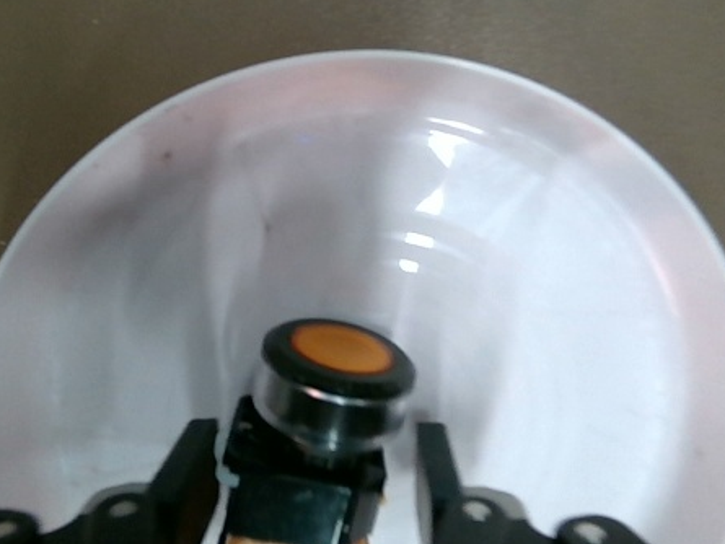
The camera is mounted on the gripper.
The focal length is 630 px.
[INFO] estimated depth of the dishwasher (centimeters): dishwasher not found
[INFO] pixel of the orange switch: (329, 381)
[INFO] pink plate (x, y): (571, 290)
